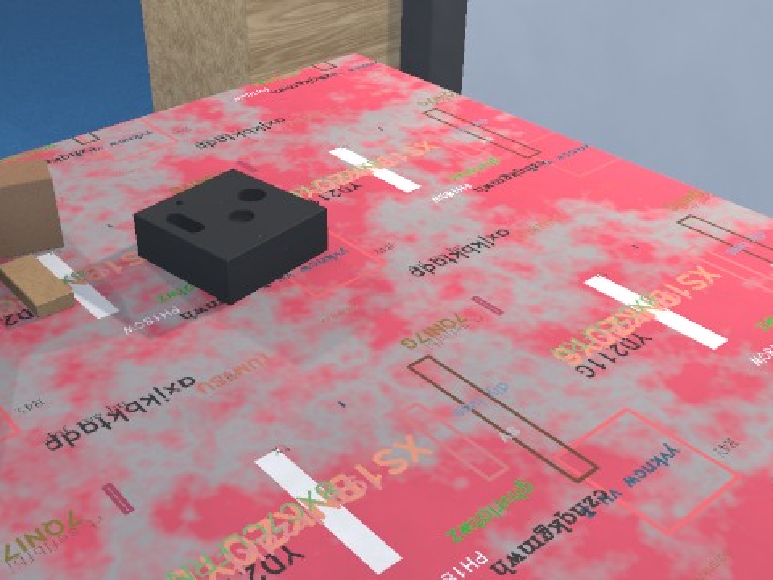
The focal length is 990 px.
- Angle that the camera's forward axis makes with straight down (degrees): 57
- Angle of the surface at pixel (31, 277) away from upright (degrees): 90
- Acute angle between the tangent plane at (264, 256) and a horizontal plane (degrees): 90
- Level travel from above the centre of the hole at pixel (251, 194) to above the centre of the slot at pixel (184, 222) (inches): 2
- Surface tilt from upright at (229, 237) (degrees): 90
